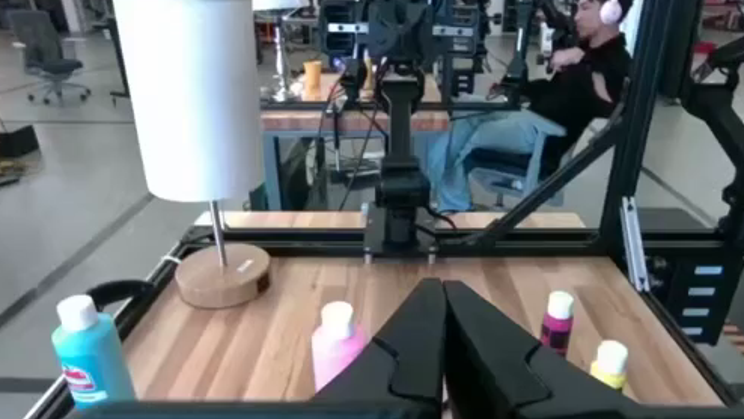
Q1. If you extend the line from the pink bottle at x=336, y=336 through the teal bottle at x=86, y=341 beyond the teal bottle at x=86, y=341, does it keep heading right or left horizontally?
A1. left

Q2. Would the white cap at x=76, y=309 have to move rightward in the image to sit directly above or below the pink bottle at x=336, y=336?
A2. yes

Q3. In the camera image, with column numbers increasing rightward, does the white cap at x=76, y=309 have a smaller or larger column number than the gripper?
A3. smaller

